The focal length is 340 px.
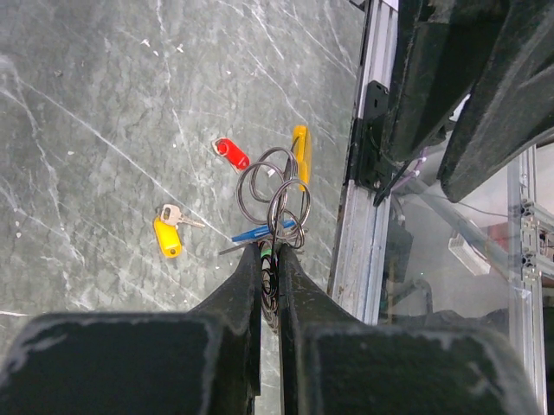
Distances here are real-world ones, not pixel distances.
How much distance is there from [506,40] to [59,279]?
37.7 centimetres

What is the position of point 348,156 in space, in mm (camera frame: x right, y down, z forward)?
(115, -84, 539)

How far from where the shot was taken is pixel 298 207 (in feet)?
1.557

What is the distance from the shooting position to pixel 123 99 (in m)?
0.384

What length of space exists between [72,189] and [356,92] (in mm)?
450

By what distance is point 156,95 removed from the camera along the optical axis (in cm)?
40.4

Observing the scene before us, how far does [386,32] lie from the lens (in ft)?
2.097

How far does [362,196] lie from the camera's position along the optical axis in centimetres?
53.7

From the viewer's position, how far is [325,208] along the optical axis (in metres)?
0.498

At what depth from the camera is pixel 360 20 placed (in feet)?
2.016

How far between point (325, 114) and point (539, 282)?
665 mm

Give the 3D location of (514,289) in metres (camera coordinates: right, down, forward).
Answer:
(0.525, 0.175, 0.738)

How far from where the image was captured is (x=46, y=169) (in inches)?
13.24

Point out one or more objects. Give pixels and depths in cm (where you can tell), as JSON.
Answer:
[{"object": "yellow key", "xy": [168, 239], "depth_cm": 37.8}, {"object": "keyring", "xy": [280, 184]}]

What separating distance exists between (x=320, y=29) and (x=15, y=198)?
49.4 cm

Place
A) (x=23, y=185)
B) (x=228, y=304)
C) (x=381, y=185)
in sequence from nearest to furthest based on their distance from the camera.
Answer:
(x=228, y=304), (x=23, y=185), (x=381, y=185)

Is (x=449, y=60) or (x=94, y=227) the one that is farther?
(x=94, y=227)

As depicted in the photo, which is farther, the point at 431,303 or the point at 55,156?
the point at 431,303
